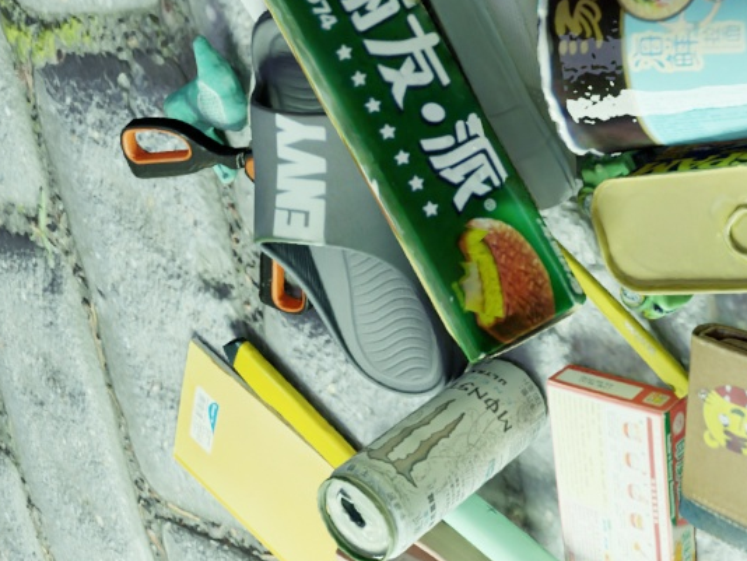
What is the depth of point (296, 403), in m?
0.927
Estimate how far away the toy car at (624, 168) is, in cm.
64.1
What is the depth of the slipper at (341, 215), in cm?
73.5
